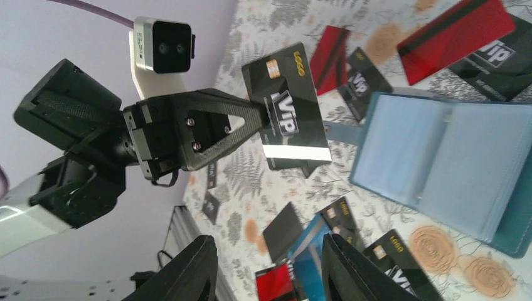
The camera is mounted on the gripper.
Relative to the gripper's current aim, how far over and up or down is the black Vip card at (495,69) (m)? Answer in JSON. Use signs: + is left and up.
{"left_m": -0.177, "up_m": 0.041}
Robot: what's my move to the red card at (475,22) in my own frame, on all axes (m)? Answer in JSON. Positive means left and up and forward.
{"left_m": -0.173, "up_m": 0.075, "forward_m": 0.190}
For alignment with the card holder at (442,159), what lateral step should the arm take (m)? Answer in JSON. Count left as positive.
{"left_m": -0.139}
